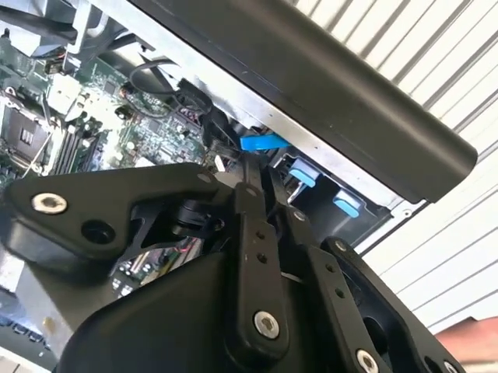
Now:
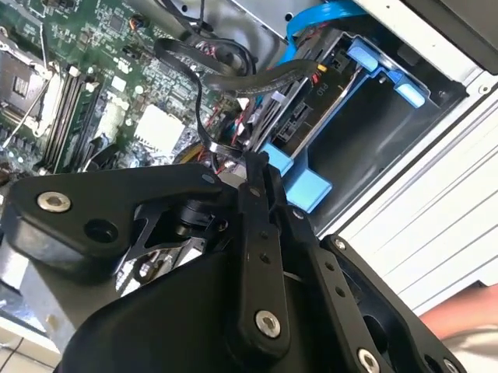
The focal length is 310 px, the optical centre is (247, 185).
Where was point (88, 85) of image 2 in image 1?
[84, 141]
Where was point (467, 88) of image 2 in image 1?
[391, 211]
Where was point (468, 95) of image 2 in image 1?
[392, 216]
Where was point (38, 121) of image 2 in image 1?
[42, 166]
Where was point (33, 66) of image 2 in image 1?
[37, 121]
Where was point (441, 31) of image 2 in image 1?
[363, 168]
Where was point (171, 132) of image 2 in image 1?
hidden
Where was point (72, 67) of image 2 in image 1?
[71, 126]
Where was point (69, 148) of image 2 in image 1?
hidden
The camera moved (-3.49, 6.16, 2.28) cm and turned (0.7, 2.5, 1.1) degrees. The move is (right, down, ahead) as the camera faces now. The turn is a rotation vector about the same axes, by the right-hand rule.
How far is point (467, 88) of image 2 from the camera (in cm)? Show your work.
In image 1: (391, 211)
Lens distortion: small
Corrected for the turn = (391, 211) rotated by (-0.7, -2.5, -1.1) degrees = (376, 212)
Disparity in y = 212 - 88 = 124 px
Pixels from centre = 212 - 185 = 27 px
Depth = (focal length * move down - pixels from centre * move ahead) / disparity = (310 * 6.16 - 27 * 2.28) / 124 = (1909.6 - 61.56) / 124 = 1848.04 / 124 = 14.9 cm
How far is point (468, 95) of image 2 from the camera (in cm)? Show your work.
In image 1: (392, 216)
Lens distortion: small
Corrected for the turn = (392, 216) rotated by (-0.7, -2.5, -1.1) degrees = (377, 217)
Disparity in y = 217 - 95 = 122 px
Pixels from centre = 217 - 185 = 32 px
Depth = (focal length * move down - pixels from centre * move ahead) / disparity = (310 * 6.16 - 32 * 2.28) / 122 = (1909.6 - 72.96) / 122 = 1836.64 / 122 = 15.1 cm
